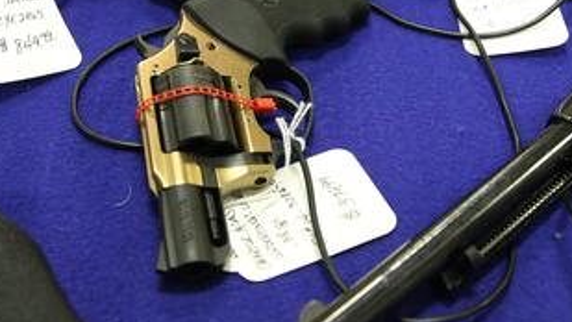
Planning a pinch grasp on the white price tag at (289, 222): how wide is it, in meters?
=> 0.039 meters.
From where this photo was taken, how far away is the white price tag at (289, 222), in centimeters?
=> 36.7 centimeters.
